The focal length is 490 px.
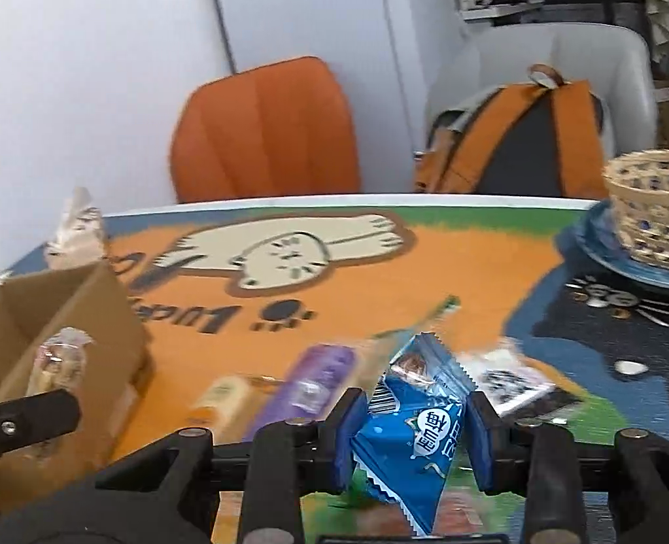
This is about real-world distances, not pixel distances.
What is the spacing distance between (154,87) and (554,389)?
45.81 inches

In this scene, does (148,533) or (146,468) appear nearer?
(148,533)

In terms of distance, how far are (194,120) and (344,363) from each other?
1.046 meters

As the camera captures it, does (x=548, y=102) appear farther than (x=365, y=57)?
No

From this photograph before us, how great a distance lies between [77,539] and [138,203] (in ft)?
3.802

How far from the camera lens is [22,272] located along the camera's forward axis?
765 millimetres

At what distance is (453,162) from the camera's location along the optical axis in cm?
78.4

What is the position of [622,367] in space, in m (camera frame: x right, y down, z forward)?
(0.173, 0.058, 0.255)

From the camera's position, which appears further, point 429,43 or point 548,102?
point 429,43

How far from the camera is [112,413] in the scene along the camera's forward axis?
30.9 cm

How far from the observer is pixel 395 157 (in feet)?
3.952

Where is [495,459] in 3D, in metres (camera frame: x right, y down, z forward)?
(0.032, 0.038, 0.090)

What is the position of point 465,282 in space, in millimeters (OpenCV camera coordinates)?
(104, 8, 380)

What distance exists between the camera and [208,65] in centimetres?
123.0

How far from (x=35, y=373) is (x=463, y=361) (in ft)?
0.711

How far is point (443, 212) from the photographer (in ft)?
1.654

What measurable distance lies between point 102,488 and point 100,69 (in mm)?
1138

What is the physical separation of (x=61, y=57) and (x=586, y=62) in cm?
105.5

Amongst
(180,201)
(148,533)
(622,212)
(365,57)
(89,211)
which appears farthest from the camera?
(180,201)

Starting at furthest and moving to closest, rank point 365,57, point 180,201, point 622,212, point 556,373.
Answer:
point 180,201 → point 365,57 → point 622,212 → point 556,373

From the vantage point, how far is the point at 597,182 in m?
0.630

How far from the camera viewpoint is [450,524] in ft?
0.622

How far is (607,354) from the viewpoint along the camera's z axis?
268mm
